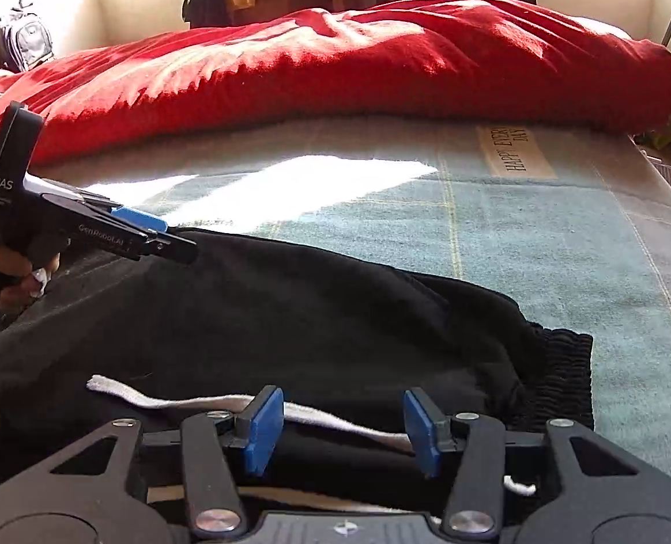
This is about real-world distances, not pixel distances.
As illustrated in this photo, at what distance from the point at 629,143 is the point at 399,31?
379 mm

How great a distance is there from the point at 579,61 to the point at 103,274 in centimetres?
63.5

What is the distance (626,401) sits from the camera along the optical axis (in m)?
0.228

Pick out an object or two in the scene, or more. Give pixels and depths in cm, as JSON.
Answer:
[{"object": "rolled red quilt", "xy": [332, 69], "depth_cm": 51.7}, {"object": "grey-green checked blanket", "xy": [534, 248], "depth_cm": 34.7}, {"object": "white drawstring", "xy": [176, 402], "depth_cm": 24.4}]

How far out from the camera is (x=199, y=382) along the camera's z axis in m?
0.260

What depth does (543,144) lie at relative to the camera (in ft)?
1.610

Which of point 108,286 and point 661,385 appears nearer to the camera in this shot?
point 661,385

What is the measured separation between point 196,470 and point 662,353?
326mm

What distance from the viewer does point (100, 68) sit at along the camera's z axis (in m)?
0.742

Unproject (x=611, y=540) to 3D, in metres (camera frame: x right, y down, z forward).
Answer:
(0.039, 0.038, 0.043)

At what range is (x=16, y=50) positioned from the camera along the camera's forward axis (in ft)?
4.164

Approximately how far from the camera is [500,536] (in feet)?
0.169

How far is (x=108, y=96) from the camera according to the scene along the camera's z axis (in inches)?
22.97

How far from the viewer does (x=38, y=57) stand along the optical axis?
1.409m

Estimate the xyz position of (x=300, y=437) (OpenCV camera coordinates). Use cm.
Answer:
(-1.8, 8.3, 20.5)

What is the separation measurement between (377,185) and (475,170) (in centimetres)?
11.6

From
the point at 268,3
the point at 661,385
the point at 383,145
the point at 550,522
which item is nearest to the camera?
the point at 550,522

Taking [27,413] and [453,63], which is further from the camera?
[453,63]
